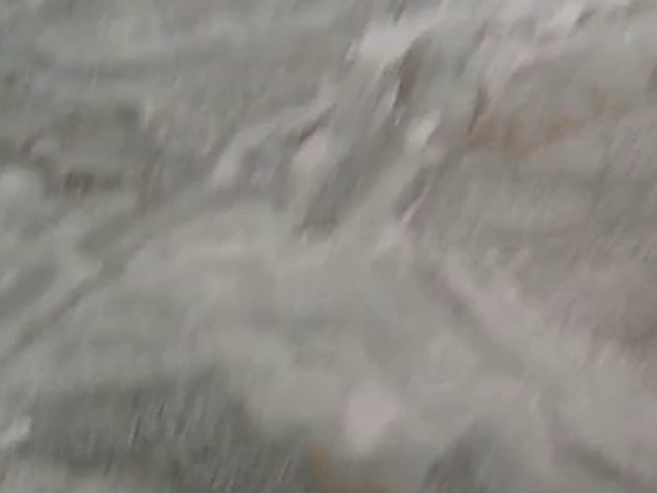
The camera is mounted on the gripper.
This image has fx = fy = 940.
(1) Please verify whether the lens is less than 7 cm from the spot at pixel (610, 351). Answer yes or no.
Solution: no
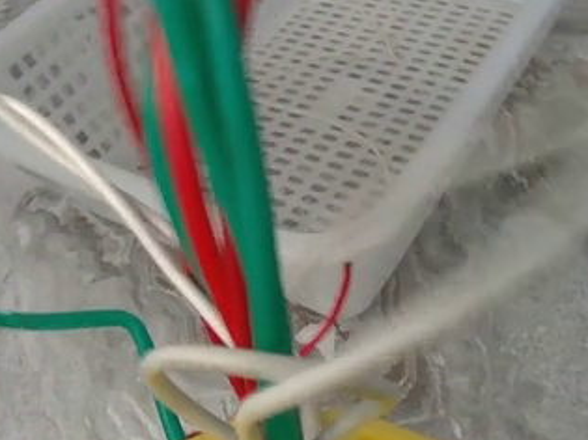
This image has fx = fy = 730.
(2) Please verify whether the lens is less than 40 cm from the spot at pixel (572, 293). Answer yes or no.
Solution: yes
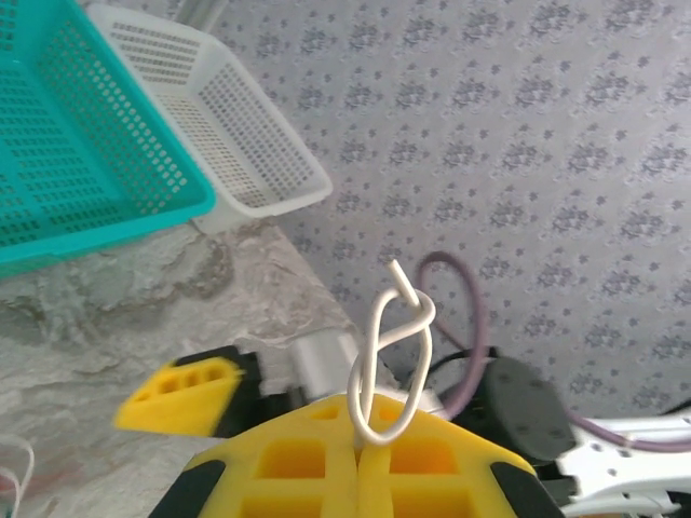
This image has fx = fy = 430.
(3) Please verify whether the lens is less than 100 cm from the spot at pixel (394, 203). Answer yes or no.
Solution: yes
